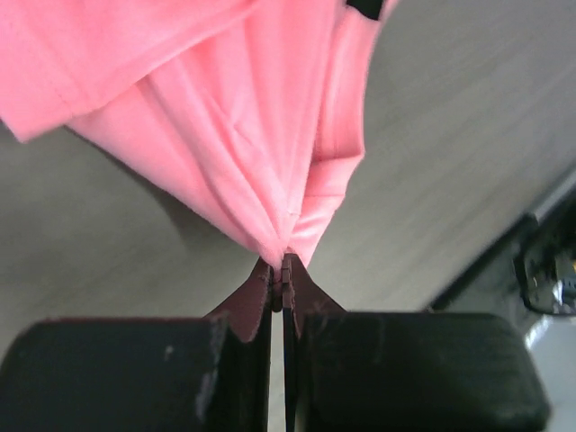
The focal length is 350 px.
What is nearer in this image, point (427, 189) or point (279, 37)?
point (279, 37)

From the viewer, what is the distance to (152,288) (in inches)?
5.70

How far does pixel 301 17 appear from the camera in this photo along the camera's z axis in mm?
143

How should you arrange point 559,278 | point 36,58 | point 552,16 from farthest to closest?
point 559,278 → point 552,16 → point 36,58

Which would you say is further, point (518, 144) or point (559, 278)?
point (559, 278)

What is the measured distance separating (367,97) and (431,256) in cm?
11.7

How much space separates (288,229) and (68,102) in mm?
90

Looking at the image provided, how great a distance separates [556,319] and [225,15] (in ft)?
1.385

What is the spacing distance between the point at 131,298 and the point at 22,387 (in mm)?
120

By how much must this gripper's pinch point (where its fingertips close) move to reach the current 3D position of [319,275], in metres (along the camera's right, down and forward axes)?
(0.020, 0.013, 0.041)

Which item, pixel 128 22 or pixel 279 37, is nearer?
pixel 128 22

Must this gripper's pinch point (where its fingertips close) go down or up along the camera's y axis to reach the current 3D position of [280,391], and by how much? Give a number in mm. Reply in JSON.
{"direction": "down", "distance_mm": 74}

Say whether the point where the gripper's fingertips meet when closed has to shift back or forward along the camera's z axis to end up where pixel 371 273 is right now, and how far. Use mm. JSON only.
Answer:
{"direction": "forward", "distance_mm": 61}

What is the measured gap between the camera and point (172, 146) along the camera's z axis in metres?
0.131

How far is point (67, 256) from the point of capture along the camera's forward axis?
0.416 ft

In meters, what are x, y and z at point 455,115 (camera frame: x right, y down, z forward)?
(0.109, -0.067, 0.228)

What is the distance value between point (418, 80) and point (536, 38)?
0.136 metres

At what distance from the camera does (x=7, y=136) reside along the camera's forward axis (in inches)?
4.42

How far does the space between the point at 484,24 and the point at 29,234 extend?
27.6cm

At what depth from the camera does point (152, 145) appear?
0.128 meters

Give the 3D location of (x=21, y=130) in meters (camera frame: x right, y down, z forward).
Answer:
(-0.084, -0.027, 0.109)

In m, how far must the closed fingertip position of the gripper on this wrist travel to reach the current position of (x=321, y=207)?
0.032

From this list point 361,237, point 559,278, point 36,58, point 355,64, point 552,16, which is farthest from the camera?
point 559,278

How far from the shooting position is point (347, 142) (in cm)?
16.3

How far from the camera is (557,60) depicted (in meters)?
0.284

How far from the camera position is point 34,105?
110 millimetres

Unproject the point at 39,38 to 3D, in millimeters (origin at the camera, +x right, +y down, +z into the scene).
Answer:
(-77, -56, 108)
